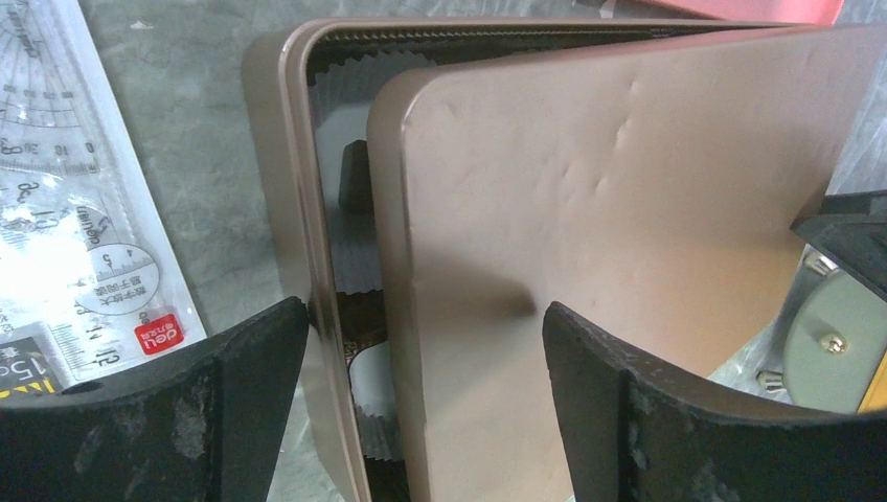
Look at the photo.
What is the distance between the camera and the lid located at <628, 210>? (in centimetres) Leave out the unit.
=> 16.8
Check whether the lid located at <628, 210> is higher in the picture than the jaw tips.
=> yes
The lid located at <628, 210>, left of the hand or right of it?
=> right
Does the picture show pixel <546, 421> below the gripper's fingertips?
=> yes
